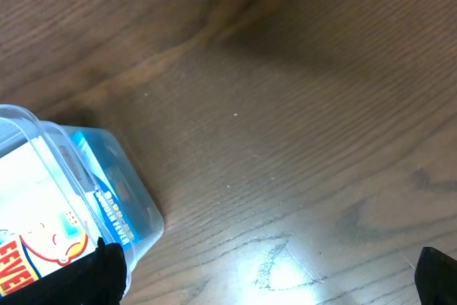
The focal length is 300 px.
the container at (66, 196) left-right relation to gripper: left
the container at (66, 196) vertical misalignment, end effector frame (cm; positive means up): -2.9
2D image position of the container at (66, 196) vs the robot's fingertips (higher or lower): higher
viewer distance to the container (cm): 19.3
